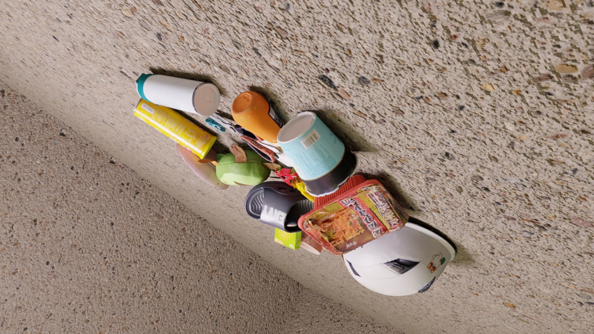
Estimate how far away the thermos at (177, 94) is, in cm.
89.7
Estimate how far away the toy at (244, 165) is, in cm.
108.2
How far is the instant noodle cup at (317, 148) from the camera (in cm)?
73.6
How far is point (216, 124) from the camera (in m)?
1.02
